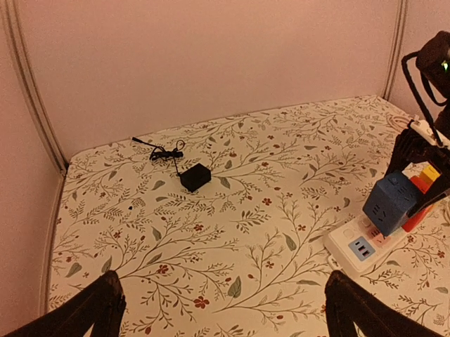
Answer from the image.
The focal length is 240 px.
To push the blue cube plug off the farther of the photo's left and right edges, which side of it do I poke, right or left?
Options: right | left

right

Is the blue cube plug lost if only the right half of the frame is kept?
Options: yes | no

no

